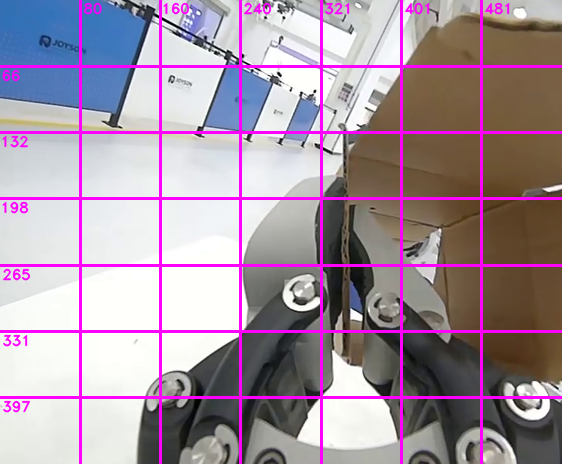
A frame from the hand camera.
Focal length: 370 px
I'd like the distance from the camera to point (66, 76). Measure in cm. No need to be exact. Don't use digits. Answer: three hundred seventeen centimetres
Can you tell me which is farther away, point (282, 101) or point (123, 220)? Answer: point (282, 101)
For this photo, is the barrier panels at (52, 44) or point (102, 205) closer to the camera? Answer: point (102, 205)
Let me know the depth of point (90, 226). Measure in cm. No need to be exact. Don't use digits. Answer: two hundred thirteen centimetres
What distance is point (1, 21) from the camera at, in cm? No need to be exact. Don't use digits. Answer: two hundred fifty-four centimetres
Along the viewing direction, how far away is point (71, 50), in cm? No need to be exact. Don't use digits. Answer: three hundred six centimetres
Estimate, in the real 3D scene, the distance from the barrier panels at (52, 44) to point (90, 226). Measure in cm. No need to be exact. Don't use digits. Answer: one hundred seventy-four centimetres
